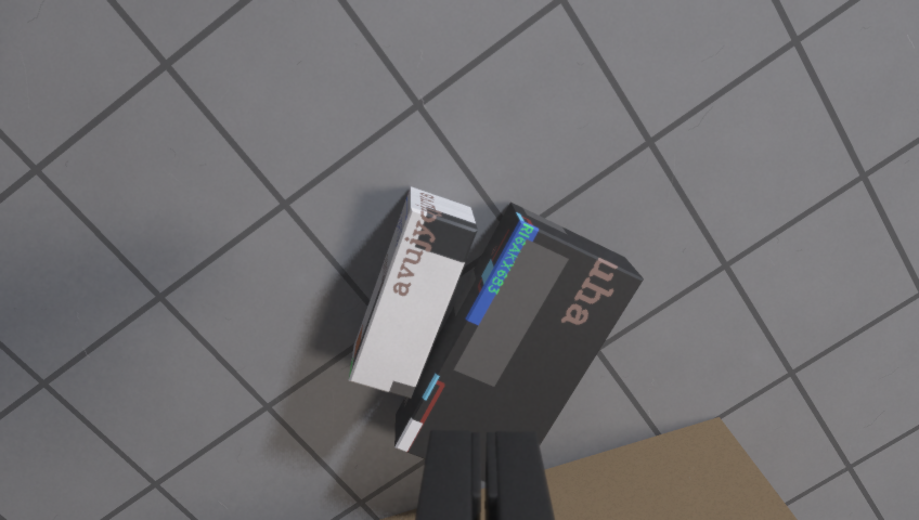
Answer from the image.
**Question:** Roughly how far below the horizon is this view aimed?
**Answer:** Approximately 70°

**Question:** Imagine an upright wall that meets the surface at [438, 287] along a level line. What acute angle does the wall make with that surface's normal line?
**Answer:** Approximately 0°

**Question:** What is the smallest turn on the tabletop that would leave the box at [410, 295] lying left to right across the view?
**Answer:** Approximately 69°

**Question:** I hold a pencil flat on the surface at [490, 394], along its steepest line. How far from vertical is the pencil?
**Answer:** Approximately 90°

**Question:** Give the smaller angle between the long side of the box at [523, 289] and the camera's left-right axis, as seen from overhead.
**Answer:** Approximately 63°

